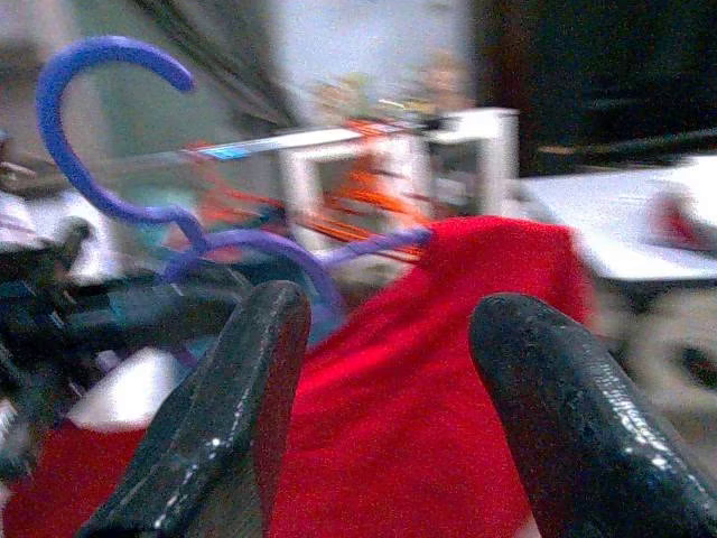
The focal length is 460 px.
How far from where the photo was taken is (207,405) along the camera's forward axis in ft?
0.20

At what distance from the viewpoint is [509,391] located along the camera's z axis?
0.267 feet

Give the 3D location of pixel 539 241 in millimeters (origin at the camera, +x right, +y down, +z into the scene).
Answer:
(94, -10, 230)

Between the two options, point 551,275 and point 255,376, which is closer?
point 255,376

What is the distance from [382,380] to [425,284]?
0.05 meters

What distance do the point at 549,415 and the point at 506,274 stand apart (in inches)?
6.70

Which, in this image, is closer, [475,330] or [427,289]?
[475,330]

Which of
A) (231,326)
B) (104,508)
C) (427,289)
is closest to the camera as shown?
(104,508)

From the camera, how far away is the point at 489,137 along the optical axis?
3.216ft

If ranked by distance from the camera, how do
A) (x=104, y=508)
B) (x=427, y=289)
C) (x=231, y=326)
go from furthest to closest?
(x=427, y=289)
(x=231, y=326)
(x=104, y=508)

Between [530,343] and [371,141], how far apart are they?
0.75 meters

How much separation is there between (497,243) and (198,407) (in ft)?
0.62

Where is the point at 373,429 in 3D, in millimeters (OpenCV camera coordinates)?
(10, 88, 237)

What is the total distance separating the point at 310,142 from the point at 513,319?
747 mm

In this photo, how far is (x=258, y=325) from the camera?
7.5 cm

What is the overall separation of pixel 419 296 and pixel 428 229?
0.107 ft

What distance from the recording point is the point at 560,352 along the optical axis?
69 millimetres

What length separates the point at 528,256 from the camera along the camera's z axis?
23.0 centimetres

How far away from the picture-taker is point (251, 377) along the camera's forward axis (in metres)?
0.06

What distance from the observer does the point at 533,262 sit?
231 mm

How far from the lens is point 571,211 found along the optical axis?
2.963 ft

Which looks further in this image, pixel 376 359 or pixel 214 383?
pixel 376 359

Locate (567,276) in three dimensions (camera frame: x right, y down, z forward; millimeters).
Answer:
(112, 8, 238)
